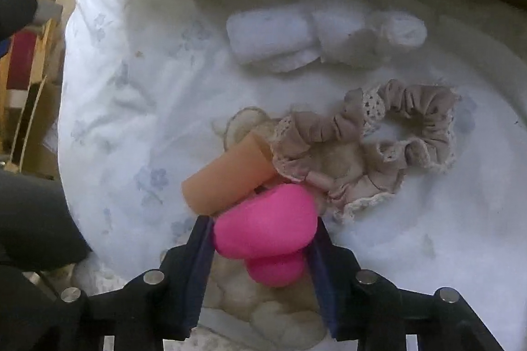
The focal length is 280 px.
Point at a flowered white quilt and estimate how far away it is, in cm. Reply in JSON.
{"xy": [469, 249], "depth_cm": 9.3}
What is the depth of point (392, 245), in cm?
10.9
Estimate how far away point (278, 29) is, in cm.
10.4
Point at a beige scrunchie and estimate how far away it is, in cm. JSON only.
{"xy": [401, 129], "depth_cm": 10.0}
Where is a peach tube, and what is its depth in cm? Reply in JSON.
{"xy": [226, 175], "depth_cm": 13.8}
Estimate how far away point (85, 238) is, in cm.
22.5
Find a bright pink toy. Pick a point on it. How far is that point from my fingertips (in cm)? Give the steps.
Where the fingertips would meet: at (263, 231), depth ≈ 12.9 cm
Bright pink toy: at (268, 226), depth ≈ 10.1 cm
Ahead = object depth - fingertip depth = 10.1 - 12.9 = -2.8 cm
Right of the fingertips ≈ 0.2 cm
Down from the fingertips ≈ -1.0 cm
Total distance = √(ahead² + right² + down²) = √((-2.8)² + 0.2² + (-1.0)²) = 3.0 cm
